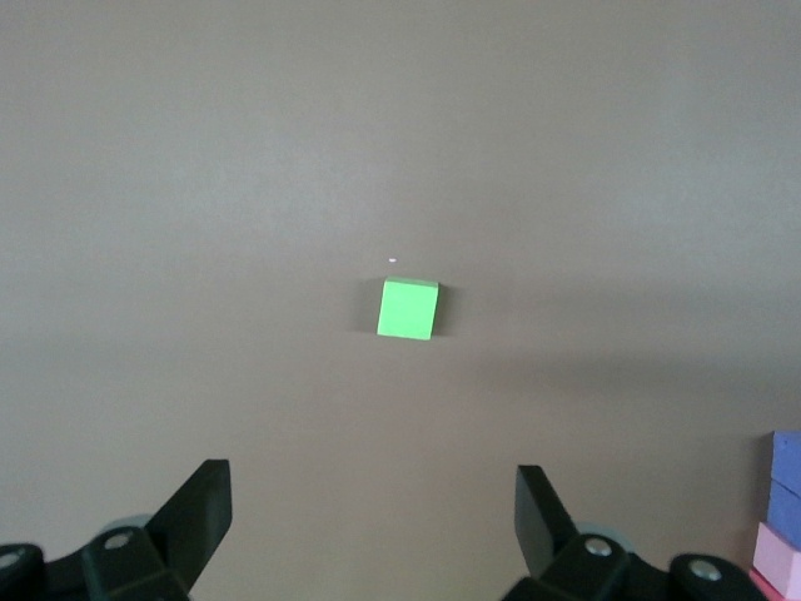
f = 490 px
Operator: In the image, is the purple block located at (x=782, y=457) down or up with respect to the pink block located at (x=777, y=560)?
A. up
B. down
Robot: A. up
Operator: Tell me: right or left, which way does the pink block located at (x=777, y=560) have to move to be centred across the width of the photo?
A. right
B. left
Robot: B. left
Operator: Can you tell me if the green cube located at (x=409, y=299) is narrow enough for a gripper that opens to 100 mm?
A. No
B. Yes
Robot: B. Yes
